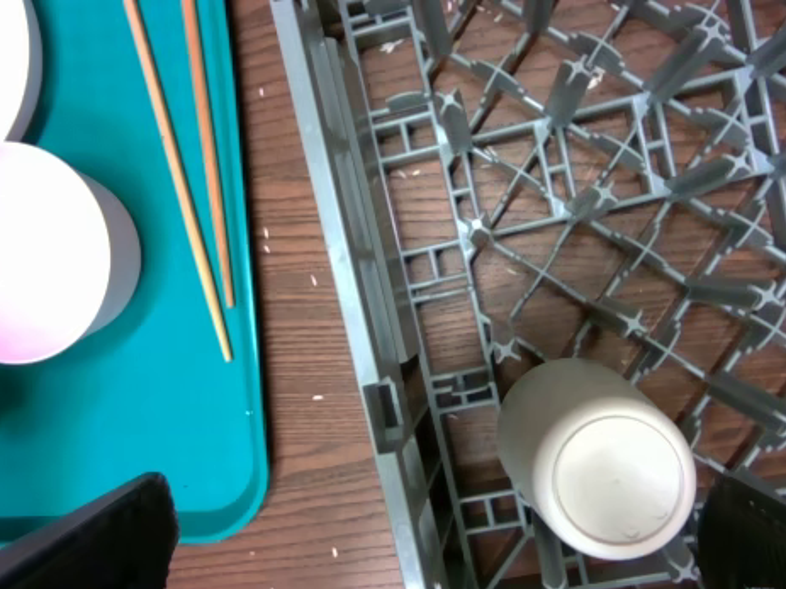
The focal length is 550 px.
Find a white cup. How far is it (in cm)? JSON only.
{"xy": [596, 455], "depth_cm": 18.3}
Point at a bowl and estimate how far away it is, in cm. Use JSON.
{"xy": [22, 236], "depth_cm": 33.5}
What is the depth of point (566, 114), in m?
0.265
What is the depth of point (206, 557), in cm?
34.9
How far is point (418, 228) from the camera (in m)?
0.316
